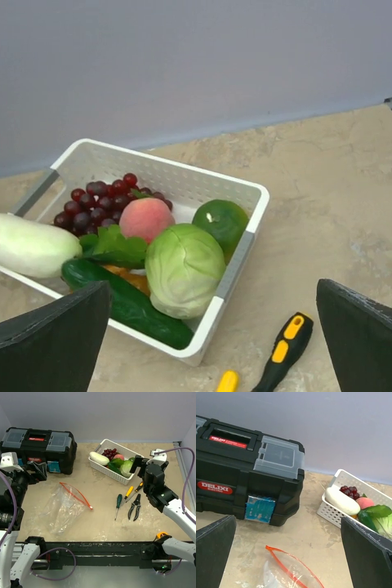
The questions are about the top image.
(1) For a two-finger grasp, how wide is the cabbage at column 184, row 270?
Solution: ~8.0 cm.
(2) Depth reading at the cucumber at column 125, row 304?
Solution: ~35.6 cm.
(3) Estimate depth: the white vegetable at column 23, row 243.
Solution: ~37.6 cm.
